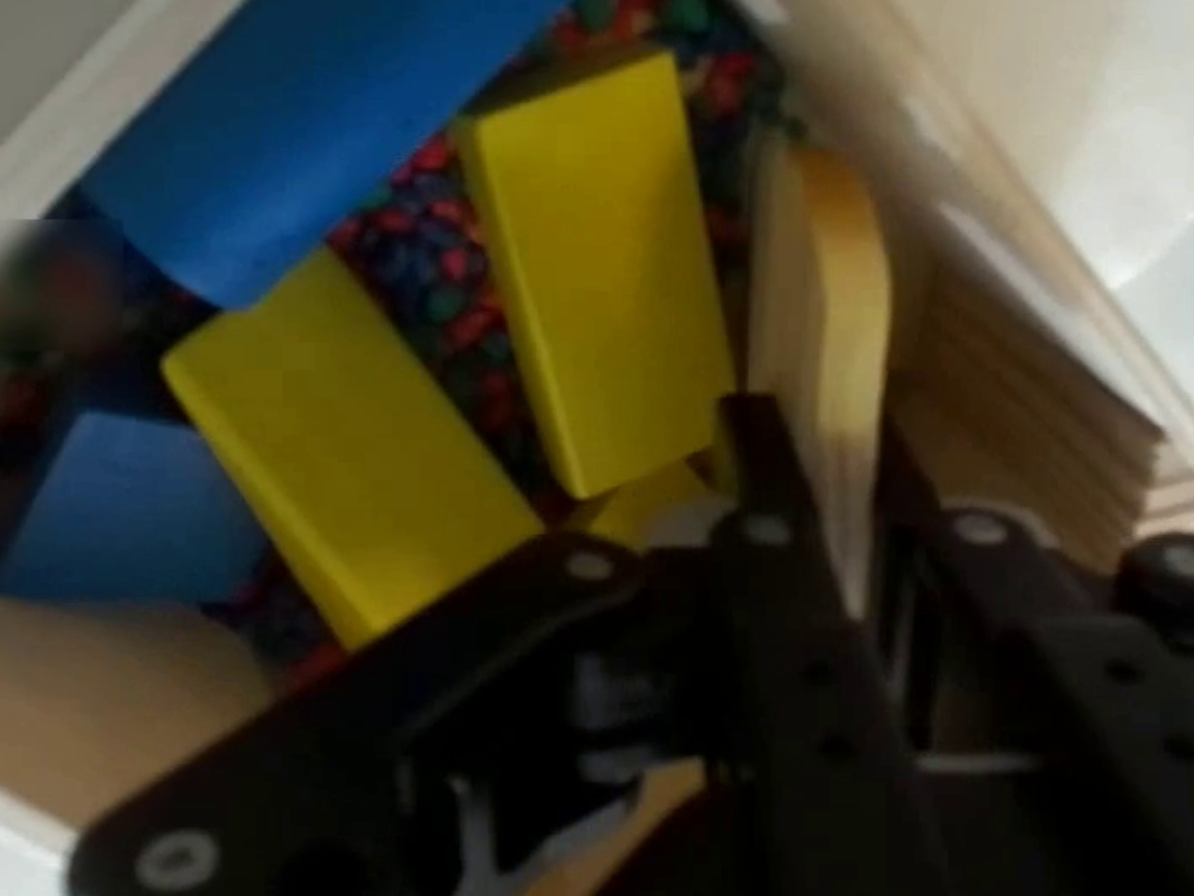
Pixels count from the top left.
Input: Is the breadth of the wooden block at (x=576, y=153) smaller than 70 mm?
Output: Yes.
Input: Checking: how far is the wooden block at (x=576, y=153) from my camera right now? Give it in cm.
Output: 16 cm.
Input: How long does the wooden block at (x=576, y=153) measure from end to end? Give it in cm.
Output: 6 cm.
